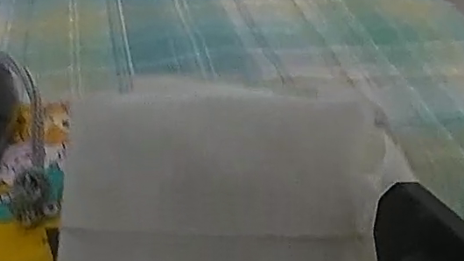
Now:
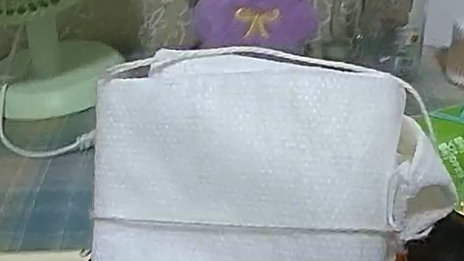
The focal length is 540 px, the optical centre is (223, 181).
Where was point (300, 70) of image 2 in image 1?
moved
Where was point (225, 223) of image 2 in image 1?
moved
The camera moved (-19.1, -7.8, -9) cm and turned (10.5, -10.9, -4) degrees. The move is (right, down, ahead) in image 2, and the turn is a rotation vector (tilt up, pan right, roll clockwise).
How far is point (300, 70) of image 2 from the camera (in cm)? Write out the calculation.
Match in image 1: it moved, so can't triangulate
Depth ≈ 10.4 cm
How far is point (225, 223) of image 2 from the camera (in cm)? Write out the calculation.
Match in image 1: it moved, so can't triangulate
Depth ≈ 10.4 cm
